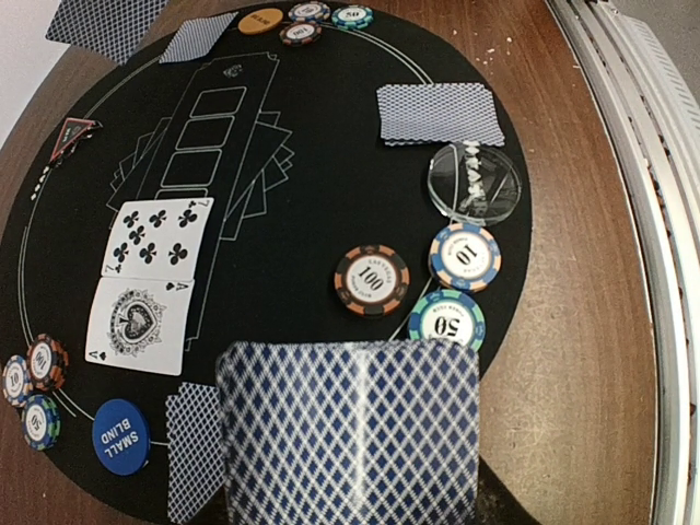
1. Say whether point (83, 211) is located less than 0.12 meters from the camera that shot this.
no
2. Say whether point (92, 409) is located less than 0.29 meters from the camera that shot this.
yes
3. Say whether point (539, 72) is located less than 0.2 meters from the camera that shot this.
no
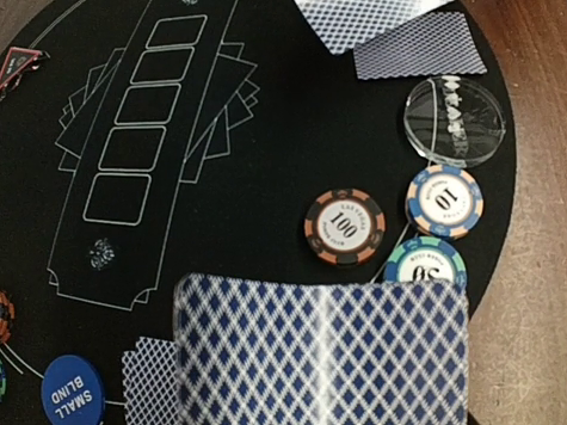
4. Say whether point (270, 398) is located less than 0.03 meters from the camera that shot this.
no
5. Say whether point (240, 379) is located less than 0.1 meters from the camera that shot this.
yes
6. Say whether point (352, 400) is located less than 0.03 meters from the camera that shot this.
no
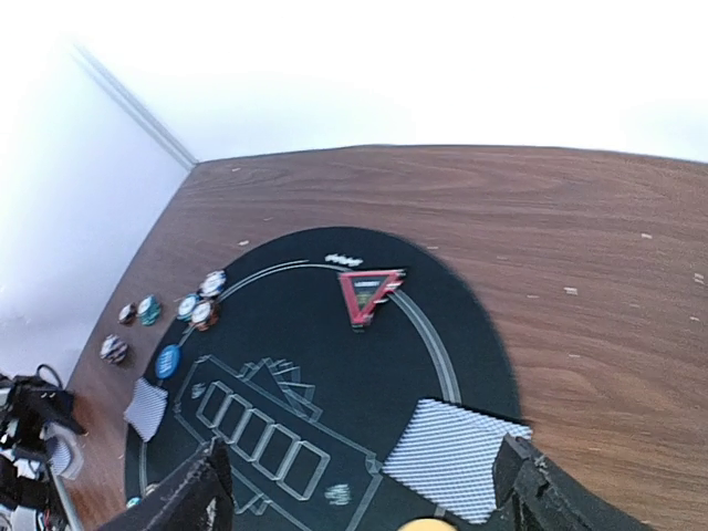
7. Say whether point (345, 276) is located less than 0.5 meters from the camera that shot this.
yes
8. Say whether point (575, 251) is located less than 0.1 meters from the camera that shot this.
no
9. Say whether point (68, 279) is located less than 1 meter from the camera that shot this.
yes
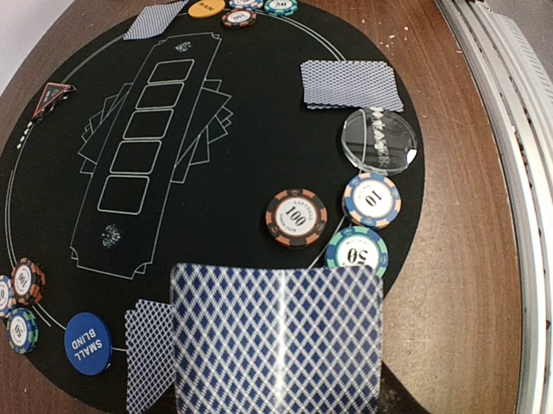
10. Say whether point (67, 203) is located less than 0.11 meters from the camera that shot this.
no
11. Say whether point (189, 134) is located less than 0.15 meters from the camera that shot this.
no
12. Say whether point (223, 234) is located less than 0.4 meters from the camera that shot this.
yes
